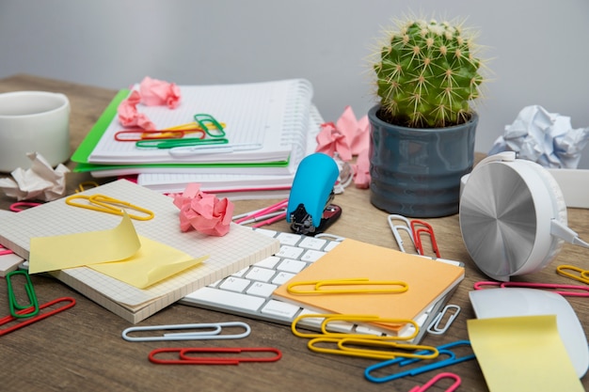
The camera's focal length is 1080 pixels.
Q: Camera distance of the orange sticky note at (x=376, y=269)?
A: 31.8 inches
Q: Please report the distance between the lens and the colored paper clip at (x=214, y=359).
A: 28.3 inches
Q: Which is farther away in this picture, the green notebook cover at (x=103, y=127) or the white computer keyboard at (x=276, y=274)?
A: the green notebook cover
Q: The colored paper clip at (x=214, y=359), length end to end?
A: 3.5 inches
